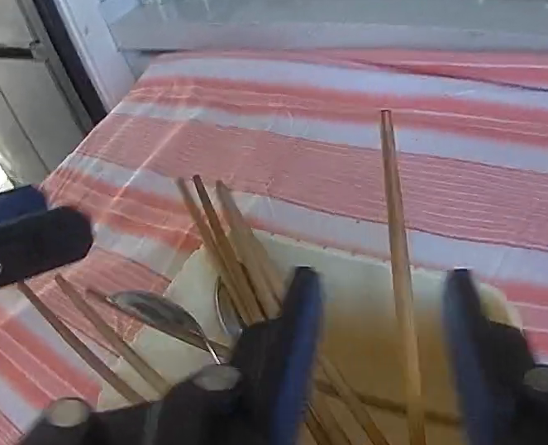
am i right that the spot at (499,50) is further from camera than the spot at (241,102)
No
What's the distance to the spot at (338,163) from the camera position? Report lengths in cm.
45.3 cm
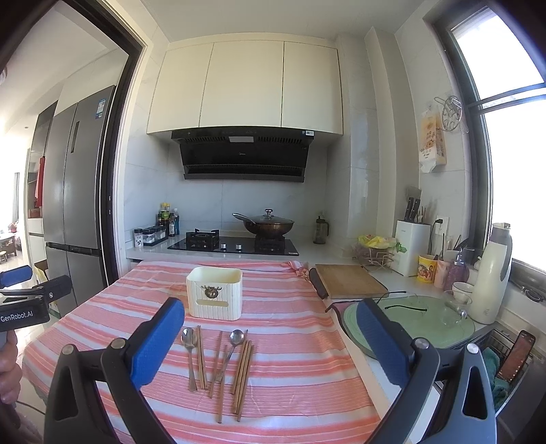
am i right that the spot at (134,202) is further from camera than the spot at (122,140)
Yes
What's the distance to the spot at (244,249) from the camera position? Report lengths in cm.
117.5 cm
